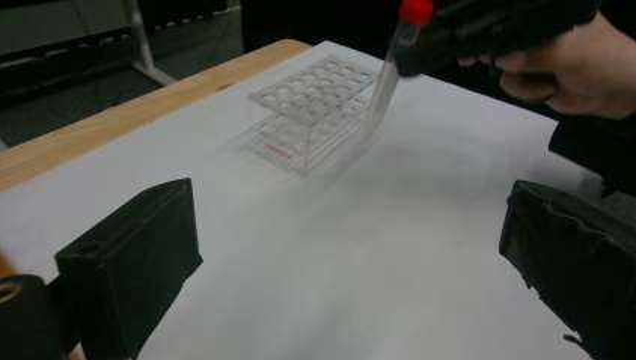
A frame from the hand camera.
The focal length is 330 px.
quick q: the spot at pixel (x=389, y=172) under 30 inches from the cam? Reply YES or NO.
YES.
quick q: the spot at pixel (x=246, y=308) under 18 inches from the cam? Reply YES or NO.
YES.
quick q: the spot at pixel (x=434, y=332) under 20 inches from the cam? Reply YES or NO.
YES.
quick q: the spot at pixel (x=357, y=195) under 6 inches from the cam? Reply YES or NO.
NO.
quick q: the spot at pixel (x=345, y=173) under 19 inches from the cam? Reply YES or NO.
YES.
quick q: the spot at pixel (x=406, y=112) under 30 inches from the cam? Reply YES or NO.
YES.
